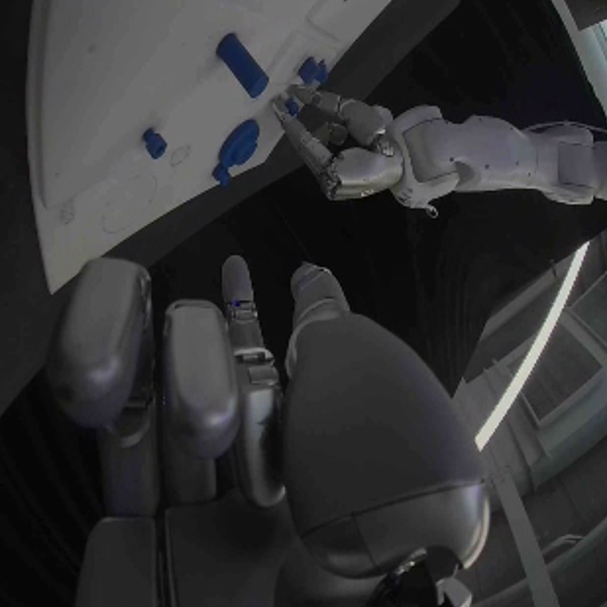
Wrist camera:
Question: I'd like the distance from the camera to pixel x=275, y=89.
A: 1266 millimetres
B: 272 millimetres
C: 587 millimetres
Answer: B

Question: Give the range difference of pixel x=378, y=262 relative to pixel x=329, y=105.
A: 807 millimetres
B: 458 millimetres
C: 1423 millimetres
D: 2508 millimetres
Answer: A

Question: Of pixel x=256, y=40 and pixel x=275, y=59, which lies nearer to the camera?
A: pixel x=275, y=59
B: pixel x=256, y=40
Answer: B

Question: what depth is pixel x=173, y=105 at
A: 81 millimetres
B: 153 millimetres
Answer: B

